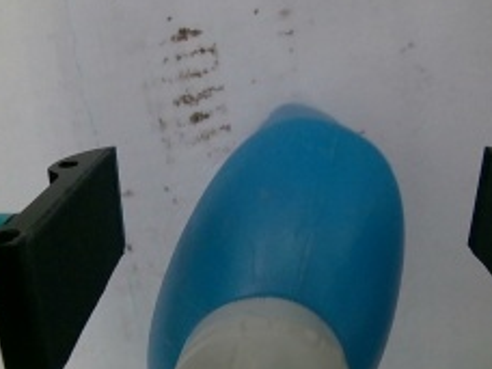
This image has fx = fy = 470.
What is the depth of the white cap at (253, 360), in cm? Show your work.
Physical span: about 2.8 cm
Endpoints: (180, 360), (344, 360)
Apparent span = 344 - 180 = 164 px
Depth = focal length * physical span / apparent span = 470 * 2.8 / 164 = 8.0 cm
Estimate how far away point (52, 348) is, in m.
0.08
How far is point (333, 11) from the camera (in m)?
0.25
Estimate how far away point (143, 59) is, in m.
0.26
